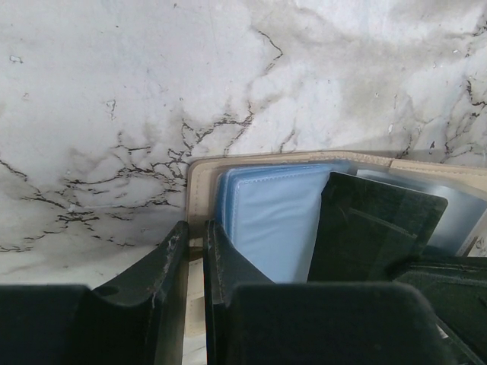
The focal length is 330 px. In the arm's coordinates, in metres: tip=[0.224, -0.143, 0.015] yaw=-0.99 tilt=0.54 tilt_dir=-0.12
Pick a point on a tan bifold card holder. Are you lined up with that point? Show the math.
Tan bifold card holder: at (213, 169)
Spot straight below the gripper: (196, 222)
Error right in the image ≈ 0.008 m
Error up in the image ≈ 0.026 m
Image right, in the arm's axes = (cos(yaw), sin(yaw)) = (cos(-0.99), sin(-0.99)) = (0.549, -0.836)
Image up, in the arm's axes = (-sin(yaw), cos(yaw)) = (0.836, 0.549)
Move = error right · image right + error up · image up = 0.008 · (0.549, -0.836) + 0.026 · (0.836, 0.549) = (0.026, 0.008) m
Goal = tip + move = (0.224, -0.143) + (0.026, 0.008) = (0.250, -0.135) m
Length of the move = √(0.026² + 0.008²) = 0.027 m
Lined up (within 0.02 m)? 0.027 ≥ 0.02, so no
